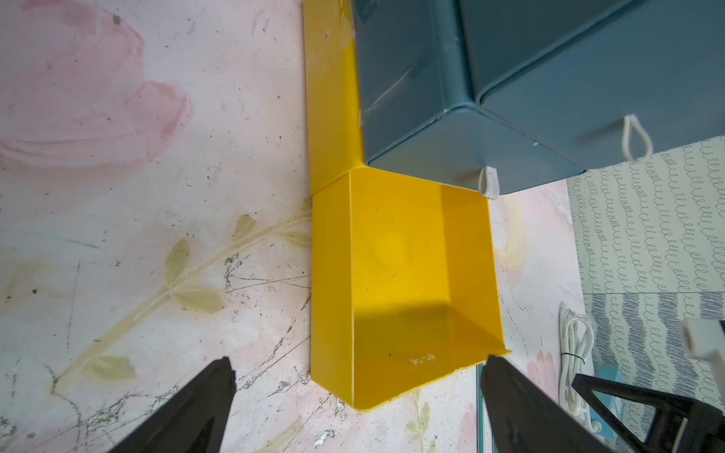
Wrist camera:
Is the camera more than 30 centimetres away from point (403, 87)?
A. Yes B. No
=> B
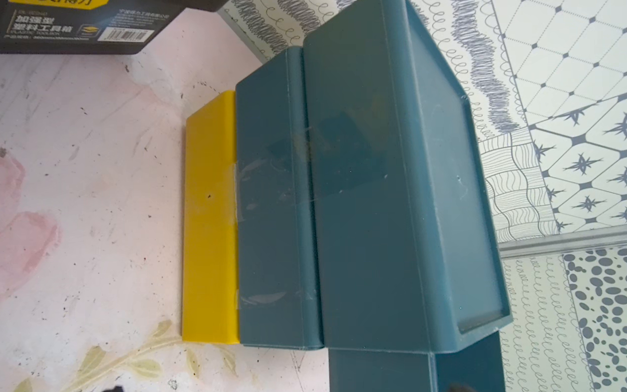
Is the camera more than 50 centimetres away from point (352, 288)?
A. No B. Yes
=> A
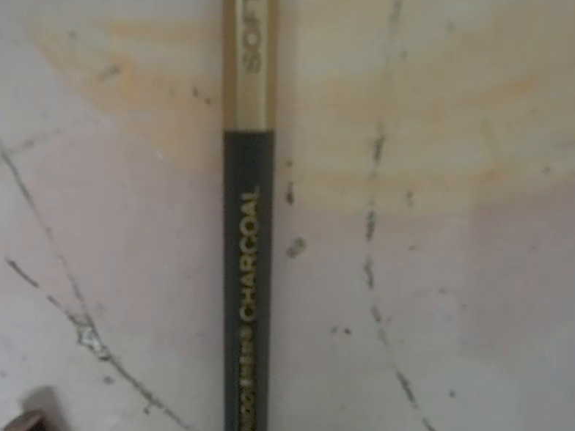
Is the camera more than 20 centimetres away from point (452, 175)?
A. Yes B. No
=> B
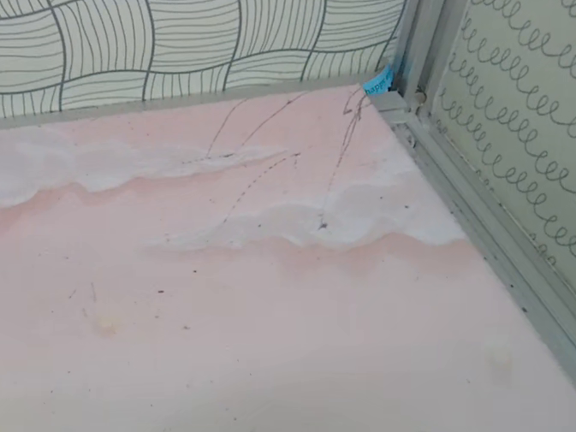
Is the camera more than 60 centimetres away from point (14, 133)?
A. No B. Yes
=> A
